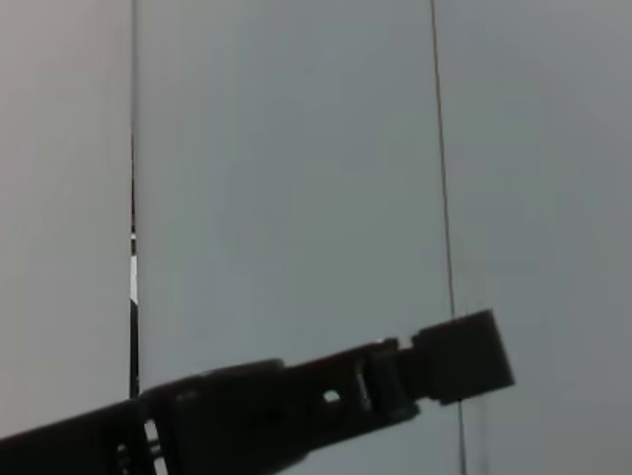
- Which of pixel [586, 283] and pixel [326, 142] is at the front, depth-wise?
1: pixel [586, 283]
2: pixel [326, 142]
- 1
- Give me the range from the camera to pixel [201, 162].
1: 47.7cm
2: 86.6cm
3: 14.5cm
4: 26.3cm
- 2
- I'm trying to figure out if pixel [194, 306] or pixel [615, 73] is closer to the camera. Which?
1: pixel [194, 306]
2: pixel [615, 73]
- 2
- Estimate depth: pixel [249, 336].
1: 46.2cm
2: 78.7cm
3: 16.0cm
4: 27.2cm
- 2
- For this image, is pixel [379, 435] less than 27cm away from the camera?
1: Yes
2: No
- 2
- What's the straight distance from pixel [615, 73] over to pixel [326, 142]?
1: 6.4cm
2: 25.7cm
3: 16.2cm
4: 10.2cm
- 2
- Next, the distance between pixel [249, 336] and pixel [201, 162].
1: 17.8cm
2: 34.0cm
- 1
